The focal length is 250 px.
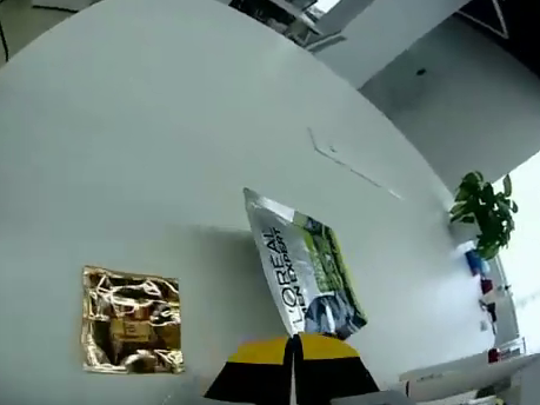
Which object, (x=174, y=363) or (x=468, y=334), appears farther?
(x=468, y=334)

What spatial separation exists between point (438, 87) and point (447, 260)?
276.6 cm

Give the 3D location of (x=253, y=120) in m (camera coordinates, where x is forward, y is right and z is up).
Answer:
(0.309, -0.022, 0.106)

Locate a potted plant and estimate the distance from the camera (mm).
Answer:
(481, 206), 703 mm

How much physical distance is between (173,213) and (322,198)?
19.2 centimetres

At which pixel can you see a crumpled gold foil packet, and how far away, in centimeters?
[133,320], 12.2 centimeters

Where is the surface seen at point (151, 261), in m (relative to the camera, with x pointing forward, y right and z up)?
(0.149, -0.080, -0.038)

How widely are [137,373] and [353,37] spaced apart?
292.1 cm

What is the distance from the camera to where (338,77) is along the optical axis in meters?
0.83

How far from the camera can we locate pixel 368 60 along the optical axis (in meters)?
2.34

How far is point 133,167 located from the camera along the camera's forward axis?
176 mm

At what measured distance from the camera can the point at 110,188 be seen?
0.15 meters

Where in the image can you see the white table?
[111, 139]

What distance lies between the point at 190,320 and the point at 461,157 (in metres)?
2.81

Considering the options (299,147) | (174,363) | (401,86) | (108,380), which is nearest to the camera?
(108,380)

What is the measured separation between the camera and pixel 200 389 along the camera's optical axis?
11.9cm

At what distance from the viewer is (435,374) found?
0.538 ft

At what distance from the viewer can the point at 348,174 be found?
0.40 meters

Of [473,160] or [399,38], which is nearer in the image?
[473,160]

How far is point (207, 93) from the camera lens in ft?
0.93
